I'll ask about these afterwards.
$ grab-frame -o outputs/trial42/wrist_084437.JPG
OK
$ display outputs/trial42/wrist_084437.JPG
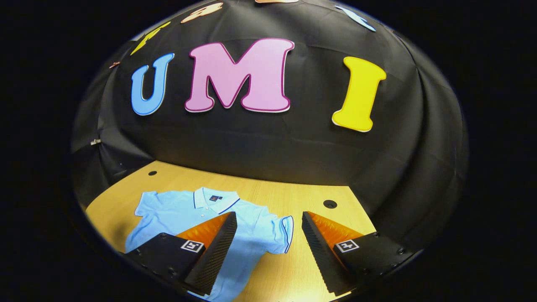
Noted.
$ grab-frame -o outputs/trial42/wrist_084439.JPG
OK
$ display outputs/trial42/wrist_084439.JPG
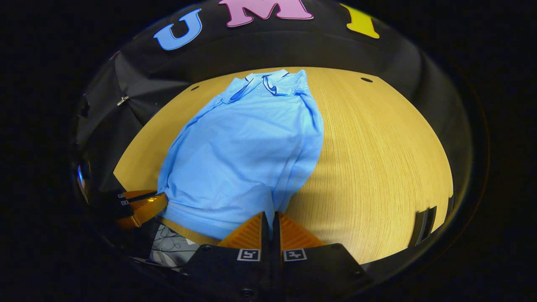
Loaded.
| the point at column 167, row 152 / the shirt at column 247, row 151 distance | 213 millimetres |
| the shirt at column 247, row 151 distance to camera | 208 millimetres |
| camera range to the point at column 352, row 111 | 232 millimetres |
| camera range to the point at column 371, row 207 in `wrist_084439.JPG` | 115 millimetres |
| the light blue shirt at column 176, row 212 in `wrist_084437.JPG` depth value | 320 millimetres |
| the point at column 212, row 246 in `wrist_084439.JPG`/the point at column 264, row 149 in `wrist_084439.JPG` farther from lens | the point at column 264, row 149 in `wrist_084439.JPG` |
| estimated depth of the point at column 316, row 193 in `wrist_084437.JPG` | 484 millimetres |
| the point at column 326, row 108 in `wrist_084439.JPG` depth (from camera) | 251 millimetres |
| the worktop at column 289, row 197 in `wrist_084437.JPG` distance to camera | 460 millimetres |
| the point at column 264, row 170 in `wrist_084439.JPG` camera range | 180 millimetres |
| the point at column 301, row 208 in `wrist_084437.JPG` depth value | 403 millimetres |
